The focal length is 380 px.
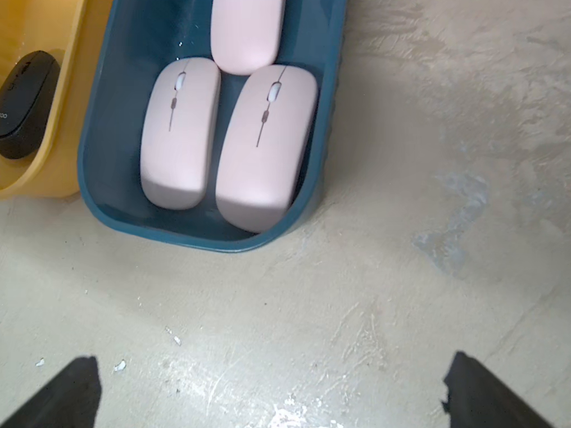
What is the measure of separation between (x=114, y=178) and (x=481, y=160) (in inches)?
9.53

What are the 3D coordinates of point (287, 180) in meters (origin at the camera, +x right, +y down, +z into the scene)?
(0.001, -0.021, 0.242)

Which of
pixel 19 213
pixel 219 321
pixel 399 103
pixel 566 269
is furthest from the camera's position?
pixel 19 213

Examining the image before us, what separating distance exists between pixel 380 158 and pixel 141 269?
0.643 ft

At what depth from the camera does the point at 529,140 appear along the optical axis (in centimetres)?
22.6

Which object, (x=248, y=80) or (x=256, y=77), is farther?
(x=248, y=80)

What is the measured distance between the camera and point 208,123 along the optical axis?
269 mm

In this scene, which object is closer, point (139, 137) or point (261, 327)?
point (261, 327)

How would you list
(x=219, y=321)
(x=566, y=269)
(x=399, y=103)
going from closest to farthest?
(x=566, y=269), (x=399, y=103), (x=219, y=321)

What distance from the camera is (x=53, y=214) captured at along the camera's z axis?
0.333 m

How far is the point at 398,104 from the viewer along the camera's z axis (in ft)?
0.822

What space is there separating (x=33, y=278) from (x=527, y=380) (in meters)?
0.369

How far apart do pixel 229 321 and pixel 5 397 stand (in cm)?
21.4

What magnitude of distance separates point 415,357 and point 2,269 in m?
0.353

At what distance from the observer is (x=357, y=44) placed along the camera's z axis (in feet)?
0.864

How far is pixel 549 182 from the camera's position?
22.1 cm

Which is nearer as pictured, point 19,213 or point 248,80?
point 248,80

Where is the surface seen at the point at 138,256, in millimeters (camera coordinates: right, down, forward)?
(-116, 30, 299)

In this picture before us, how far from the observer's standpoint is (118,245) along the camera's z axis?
0.307 metres

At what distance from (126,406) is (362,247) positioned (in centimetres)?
20.2

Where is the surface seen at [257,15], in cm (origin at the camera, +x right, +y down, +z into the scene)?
(-2.1, -13.4, 26.0)

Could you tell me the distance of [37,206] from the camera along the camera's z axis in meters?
0.340

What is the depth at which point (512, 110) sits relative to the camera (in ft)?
0.755
